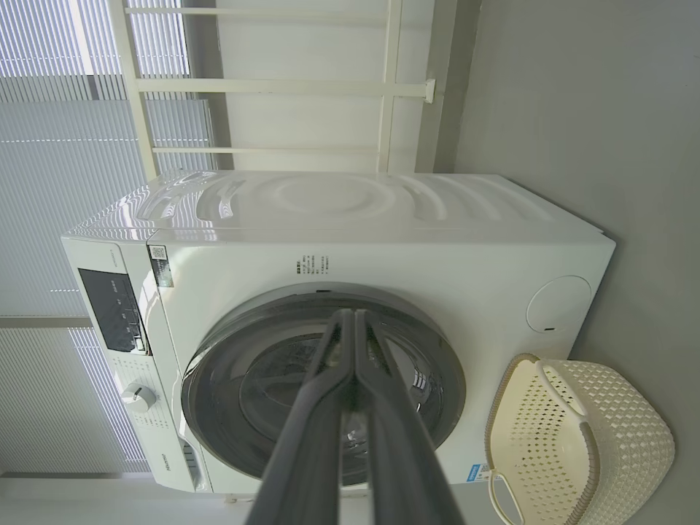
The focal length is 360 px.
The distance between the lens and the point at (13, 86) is 1178 mm.
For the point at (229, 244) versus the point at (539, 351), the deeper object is the point at (539, 351).
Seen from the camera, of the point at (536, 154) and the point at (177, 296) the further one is the point at (536, 154).
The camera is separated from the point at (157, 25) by 1052 mm.
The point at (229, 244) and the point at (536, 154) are 641 mm apart.
